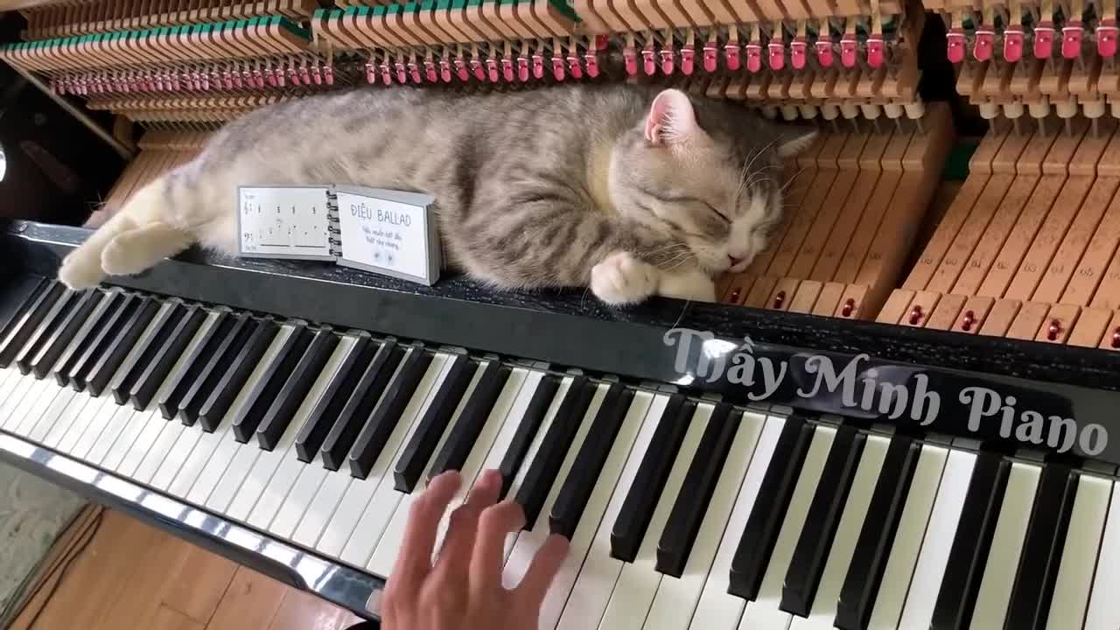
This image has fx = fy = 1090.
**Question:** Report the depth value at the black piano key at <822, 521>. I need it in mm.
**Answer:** Roughly 514mm.

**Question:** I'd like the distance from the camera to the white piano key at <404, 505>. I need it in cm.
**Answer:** The camera is 62.7cm from the white piano key at <404, 505>.

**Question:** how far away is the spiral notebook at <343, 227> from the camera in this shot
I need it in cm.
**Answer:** It's roughly 71.1cm from the lens.

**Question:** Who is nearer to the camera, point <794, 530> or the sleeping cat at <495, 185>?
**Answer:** Going with point <794, 530>.

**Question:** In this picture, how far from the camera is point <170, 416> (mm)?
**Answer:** I'd say 756mm.

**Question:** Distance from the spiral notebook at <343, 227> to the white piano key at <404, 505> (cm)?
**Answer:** Roughly 19.4cm.

